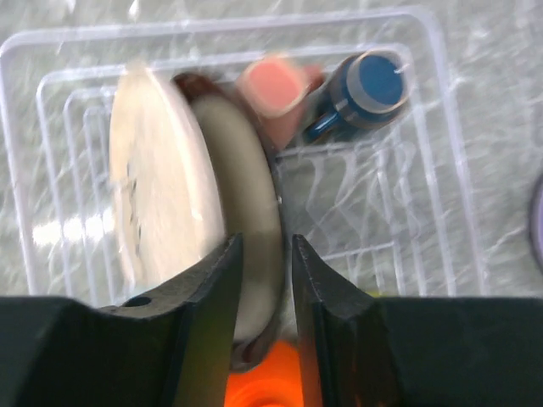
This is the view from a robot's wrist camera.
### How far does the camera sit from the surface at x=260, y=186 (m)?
approx. 0.152 m

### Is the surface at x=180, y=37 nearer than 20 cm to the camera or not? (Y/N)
N

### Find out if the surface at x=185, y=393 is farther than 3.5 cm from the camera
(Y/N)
Y

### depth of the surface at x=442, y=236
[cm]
approx. 37.3 cm

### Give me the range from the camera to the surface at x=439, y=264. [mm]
approx. 371 mm

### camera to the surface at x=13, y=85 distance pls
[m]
approx. 0.312 m

